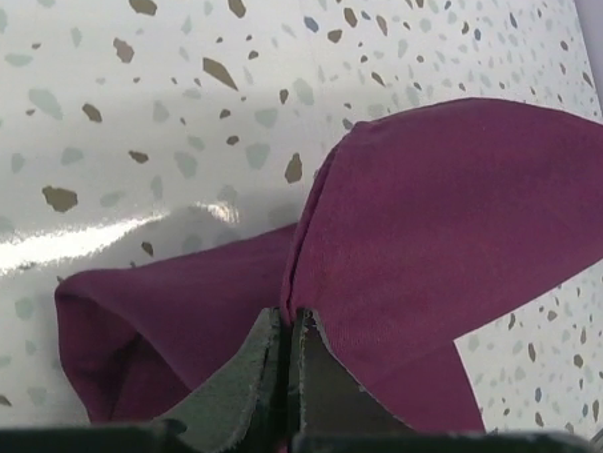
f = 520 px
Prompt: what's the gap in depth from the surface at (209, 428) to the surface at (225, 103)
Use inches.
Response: roughly 12.3 inches

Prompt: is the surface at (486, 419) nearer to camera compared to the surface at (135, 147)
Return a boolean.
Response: false

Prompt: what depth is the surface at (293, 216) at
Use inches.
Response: roughly 15.9 inches

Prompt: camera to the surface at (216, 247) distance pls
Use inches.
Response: roughly 14.3 inches

